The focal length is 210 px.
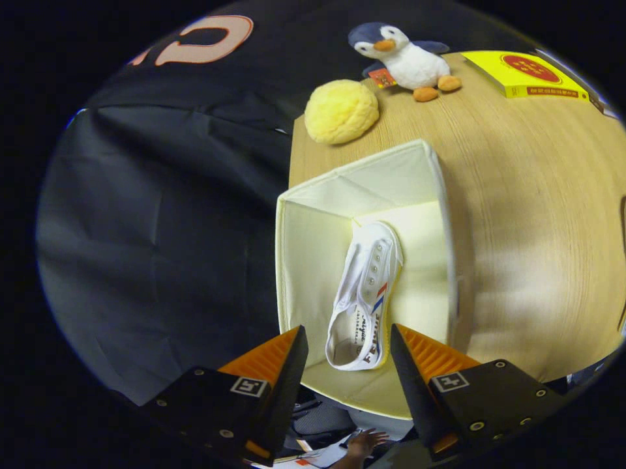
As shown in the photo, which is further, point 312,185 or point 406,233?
point 406,233

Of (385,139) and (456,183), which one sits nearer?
(456,183)

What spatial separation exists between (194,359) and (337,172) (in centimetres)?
83.5

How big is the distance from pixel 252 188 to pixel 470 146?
85.8cm

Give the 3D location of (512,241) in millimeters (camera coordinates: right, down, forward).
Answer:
(250, 8, 183)

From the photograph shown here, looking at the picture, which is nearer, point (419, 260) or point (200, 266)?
point (419, 260)

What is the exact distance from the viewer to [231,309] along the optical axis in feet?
2.38

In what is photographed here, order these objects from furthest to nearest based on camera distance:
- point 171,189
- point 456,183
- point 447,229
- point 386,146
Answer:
1. point 171,189
2. point 386,146
3. point 456,183
4. point 447,229

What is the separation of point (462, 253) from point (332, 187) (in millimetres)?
201

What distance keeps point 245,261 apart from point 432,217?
71.8cm

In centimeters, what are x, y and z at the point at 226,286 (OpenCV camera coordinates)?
(-33.0, 21.6, 73.9)

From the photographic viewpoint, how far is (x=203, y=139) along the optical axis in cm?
71.2

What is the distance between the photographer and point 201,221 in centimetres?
72.8

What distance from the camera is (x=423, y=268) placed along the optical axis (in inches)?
10.62

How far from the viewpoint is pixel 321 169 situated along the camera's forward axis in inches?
19.04

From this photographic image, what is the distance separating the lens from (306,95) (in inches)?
26.36

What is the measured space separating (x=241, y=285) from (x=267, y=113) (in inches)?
32.24

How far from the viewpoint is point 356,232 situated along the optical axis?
13.17 inches

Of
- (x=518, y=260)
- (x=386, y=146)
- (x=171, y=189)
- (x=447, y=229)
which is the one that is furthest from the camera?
(x=171, y=189)

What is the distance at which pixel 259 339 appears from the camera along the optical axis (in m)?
0.76

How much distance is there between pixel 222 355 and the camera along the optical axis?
0.64m

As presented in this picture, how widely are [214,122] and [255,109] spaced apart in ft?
0.60

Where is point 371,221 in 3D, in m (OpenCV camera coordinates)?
(0.091, -0.025, 0.327)
